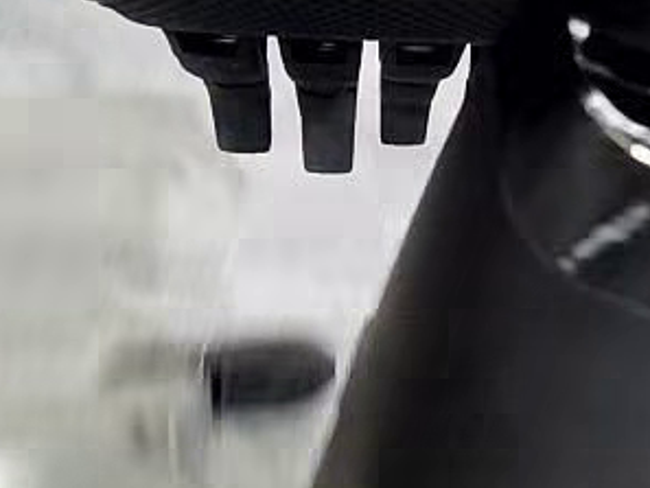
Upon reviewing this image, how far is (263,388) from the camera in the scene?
63.7 cm

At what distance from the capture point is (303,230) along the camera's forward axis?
66.5cm

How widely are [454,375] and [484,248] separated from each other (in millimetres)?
22

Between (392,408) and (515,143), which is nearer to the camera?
(515,143)

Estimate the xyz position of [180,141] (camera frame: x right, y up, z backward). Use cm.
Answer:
(-13.7, 10.1, -65.3)

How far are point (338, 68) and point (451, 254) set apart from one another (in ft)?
0.166

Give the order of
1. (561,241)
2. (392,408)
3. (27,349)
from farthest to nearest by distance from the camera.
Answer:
1. (27,349)
2. (392,408)
3. (561,241)

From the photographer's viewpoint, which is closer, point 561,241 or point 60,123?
point 561,241

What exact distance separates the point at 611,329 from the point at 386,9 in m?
0.048

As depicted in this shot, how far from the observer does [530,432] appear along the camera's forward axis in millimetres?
95

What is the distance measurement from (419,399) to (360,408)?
1.8 centimetres

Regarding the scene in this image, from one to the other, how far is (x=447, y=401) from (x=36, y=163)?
24.10 inches

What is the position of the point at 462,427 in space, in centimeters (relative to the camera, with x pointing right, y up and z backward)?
(2.1, -2.7, -10.0)

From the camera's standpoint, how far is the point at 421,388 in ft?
0.336

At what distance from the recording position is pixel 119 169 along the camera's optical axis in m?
0.641

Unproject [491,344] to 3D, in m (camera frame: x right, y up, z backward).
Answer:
(0.023, -0.014, -0.090)

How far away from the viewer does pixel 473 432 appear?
9.9 centimetres

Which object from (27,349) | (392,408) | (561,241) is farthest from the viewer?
(27,349)

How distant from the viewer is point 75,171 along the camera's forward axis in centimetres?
63.8

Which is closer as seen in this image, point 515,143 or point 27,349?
point 515,143

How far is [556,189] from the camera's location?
7.2 centimetres

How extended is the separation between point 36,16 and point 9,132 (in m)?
0.115

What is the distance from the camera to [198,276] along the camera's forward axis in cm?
64.1
